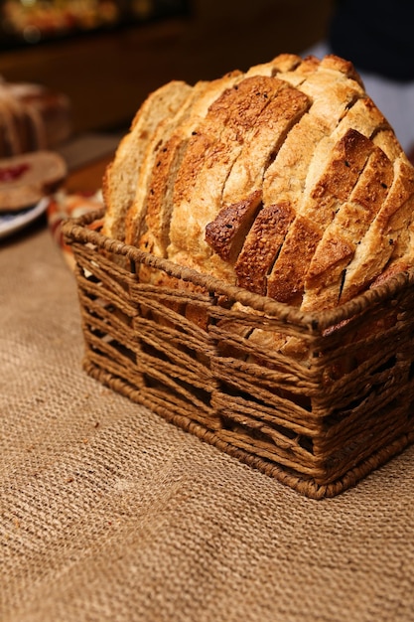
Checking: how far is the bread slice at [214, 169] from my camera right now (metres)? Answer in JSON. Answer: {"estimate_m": 0.629}
